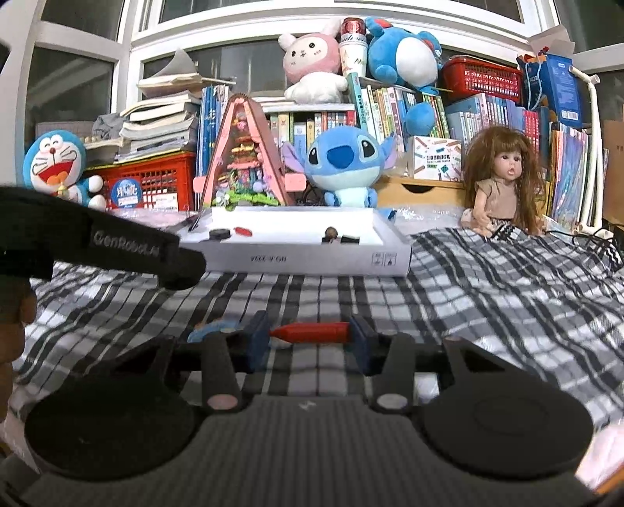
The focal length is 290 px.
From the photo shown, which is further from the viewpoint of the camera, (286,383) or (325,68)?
(325,68)

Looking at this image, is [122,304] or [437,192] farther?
[437,192]

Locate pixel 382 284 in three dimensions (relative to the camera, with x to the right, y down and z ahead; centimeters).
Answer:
(7.1, 3.5, 27.5)

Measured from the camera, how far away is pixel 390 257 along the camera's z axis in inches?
11.47

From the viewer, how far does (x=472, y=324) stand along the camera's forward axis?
7.74 inches

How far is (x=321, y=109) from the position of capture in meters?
0.570

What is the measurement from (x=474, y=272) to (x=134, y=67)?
109.1 centimetres

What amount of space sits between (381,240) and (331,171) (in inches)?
6.01

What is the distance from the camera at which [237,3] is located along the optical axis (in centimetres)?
65.5

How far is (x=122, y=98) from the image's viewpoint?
72.7 cm

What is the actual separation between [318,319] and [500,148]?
48.3 cm

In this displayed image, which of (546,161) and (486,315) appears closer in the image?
(486,315)

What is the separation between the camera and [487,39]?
1.906ft

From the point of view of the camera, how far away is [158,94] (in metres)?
0.594

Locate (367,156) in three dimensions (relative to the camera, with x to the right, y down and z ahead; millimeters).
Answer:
(101, -156, 472)

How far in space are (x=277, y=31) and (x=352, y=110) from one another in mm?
396

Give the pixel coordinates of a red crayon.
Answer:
(310,332)

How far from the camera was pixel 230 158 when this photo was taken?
50.8cm

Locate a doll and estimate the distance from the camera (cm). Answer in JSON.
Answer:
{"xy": [501, 183], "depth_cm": 46.9}
